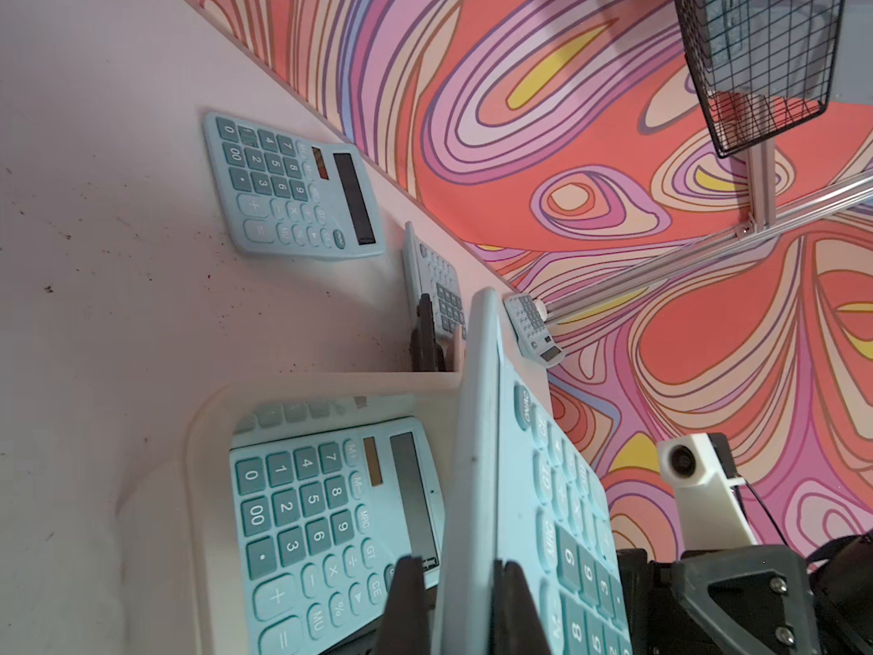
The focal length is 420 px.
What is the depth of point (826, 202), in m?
0.709
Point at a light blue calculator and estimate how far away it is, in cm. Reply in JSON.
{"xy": [292, 184], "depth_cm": 38.5}
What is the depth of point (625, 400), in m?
0.812
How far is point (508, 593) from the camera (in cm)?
8.2
